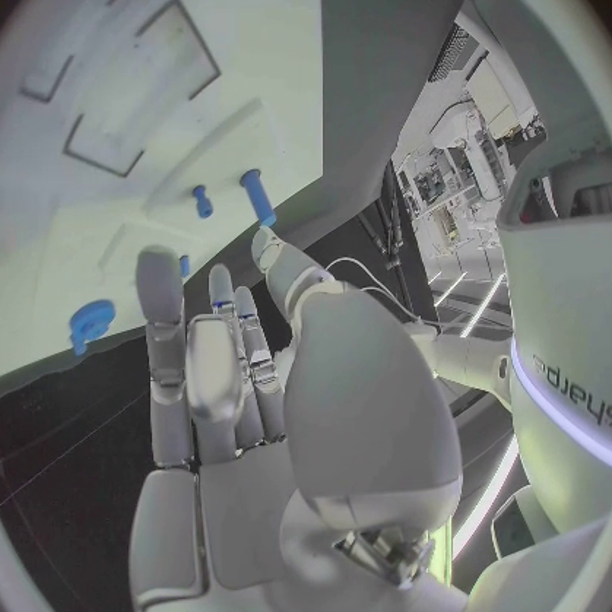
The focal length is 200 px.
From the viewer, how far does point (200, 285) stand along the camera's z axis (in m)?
0.36

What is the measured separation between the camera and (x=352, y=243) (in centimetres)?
68.2

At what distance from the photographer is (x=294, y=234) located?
0.46 m

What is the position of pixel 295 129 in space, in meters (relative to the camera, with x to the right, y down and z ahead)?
(-0.008, -0.126, 0.150)

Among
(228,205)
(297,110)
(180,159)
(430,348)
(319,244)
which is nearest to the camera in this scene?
(180,159)

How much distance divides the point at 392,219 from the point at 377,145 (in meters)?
0.41

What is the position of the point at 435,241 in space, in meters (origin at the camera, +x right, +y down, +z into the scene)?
(2.367, -0.971, 3.095)

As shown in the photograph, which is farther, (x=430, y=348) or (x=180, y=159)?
(x=430, y=348)

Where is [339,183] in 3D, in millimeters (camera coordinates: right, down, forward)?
(60, -174, 323)

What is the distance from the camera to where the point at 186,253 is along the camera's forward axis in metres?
0.21

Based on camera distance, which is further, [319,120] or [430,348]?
[430,348]

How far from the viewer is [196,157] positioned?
0.366 feet

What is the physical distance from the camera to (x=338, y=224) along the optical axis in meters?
0.63

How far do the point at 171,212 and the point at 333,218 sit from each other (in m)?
0.45

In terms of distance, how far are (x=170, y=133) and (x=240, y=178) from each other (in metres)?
0.08

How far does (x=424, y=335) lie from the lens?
43.3 cm

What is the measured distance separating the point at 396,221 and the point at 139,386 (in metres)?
1.11

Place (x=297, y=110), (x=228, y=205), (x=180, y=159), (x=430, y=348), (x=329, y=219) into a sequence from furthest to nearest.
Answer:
(x=329, y=219) > (x=430, y=348) > (x=228, y=205) > (x=297, y=110) > (x=180, y=159)

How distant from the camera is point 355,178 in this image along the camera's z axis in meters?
0.35

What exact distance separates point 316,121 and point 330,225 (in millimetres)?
442

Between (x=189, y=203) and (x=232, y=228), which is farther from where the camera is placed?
(x=232, y=228)

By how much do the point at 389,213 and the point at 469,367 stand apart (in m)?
0.48

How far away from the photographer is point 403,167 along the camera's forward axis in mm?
2395
